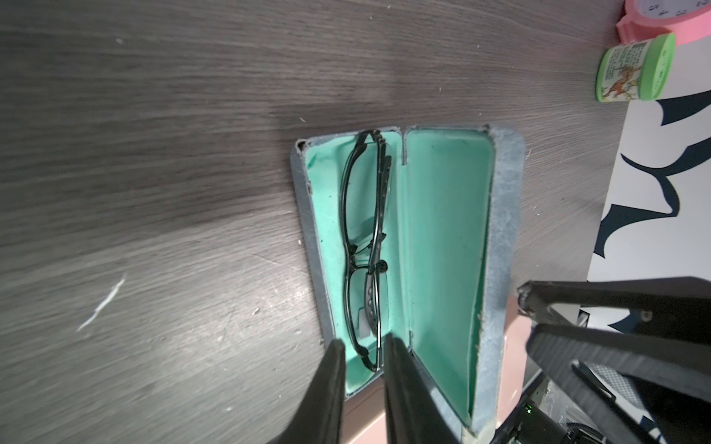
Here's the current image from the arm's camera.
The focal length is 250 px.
planar fingertip move to the green-lidded jar (centimetres) = 32.9 to the right, then 10.3 up
the green-lidded jar approach depth from fingertips (centimetres) = 27.7
